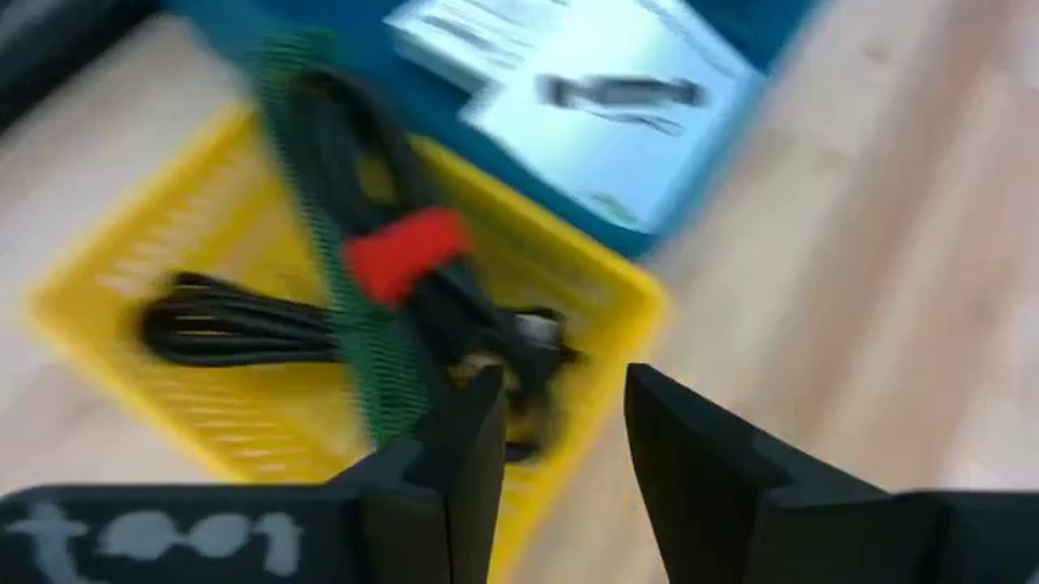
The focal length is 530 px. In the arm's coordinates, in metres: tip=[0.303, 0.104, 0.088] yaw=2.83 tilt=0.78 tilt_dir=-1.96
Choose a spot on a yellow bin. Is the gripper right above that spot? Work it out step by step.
Yellow bin: pixel (262, 419)
Spot straight below the gripper: (549, 425)
Error right in the image ≈ -0.092 m
Error up in the image ≈ 0.007 m
Image right, in the arm's axes = (cos(yaw), sin(yaw)) = (cos(2.83), sin(2.83)) = (-0.952, 0.307)
Image up, in the arm's axes = (-sin(yaw), cos(yaw)) = (-0.307, -0.952)
Move = error right × image right + error up × image up = -0.092 × (-0.952, 0.307) + 0.007 × (-0.307, -0.952) = (0.085, -0.035) m
New position = tip + move = (0.303, 0.104) + (0.085, -0.035) = (0.388, 0.069) m
Length of the move = √(0.085² + (-0.035)²) = 0.092 m
Lined up (within 0.02 m)? 0.092 ≥ 0.02, so no
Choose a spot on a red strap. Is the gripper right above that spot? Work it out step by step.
Red strap: pixel (392, 257)
Spot straight below the gripper: (549, 425)
Error right in the image ≈ -0.045 m
Error up in the image ≈ 0.043 m
Image right, in the arm's axes = (cos(yaw), sin(yaw)) = (cos(2.83), sin(2.83)) = (-0.952, 0.307)
Image up, in the arm's axes = (-sin(yaw), cos(yaw)) = (-0.307, -0.952)
Move = error right × image right + error up × image up = -0.045 × (-0.952, 0.307) + 0.043 × (-0.307, -0.952) = (0.030, -0.055) m
New position = tip + move = (0.303, 0.104) + (0.030, -0.055) = (0.333, 0.049) m
Length of the move = √(0.030² + (-0.055)²) = 0.063 m
Lined up (within 0.02 m)? 0.063 ≥ 0.02, so no
